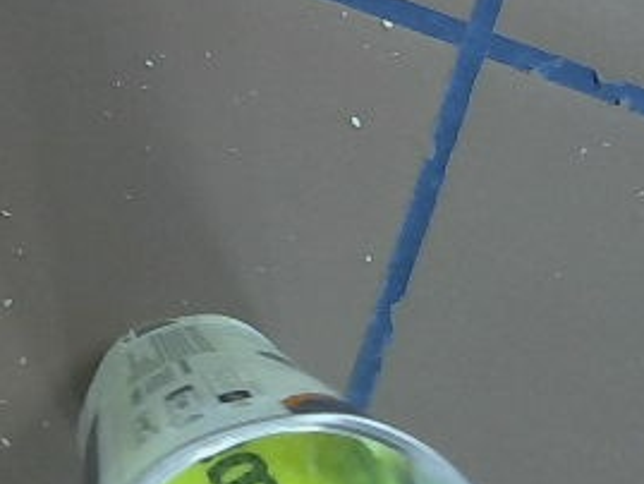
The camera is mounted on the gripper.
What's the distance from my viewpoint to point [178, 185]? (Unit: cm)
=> Approximately 39.1 centimetres.
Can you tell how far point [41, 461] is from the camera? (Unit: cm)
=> Approximately 38.5 centimetres.
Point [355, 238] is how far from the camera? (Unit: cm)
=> Approximately 40.5 centimetres.
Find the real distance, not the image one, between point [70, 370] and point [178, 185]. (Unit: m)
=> Approximately 0.075 metres.
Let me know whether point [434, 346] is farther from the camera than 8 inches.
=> Yep.
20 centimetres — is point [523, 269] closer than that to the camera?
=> Nope.
